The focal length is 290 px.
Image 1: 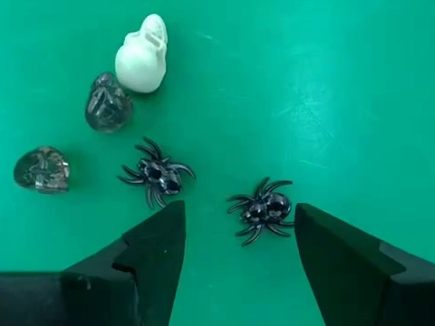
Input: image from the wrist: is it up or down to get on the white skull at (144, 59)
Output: up
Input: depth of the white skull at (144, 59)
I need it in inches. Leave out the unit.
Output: 4.3
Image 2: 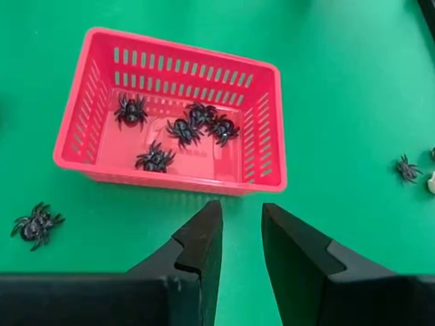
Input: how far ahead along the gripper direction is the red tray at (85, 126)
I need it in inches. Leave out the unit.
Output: 4.4
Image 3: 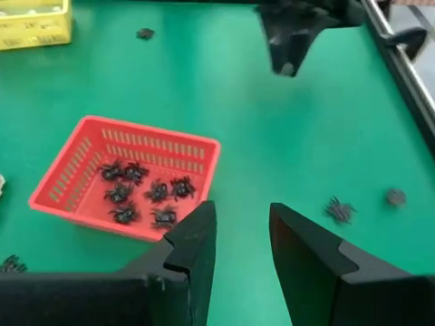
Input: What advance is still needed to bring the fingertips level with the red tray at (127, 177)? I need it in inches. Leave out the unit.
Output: 8.4
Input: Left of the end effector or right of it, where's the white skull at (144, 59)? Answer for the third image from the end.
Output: left
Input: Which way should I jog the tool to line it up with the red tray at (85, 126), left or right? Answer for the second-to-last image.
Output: left
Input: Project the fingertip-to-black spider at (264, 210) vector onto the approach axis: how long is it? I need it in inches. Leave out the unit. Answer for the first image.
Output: 0.4
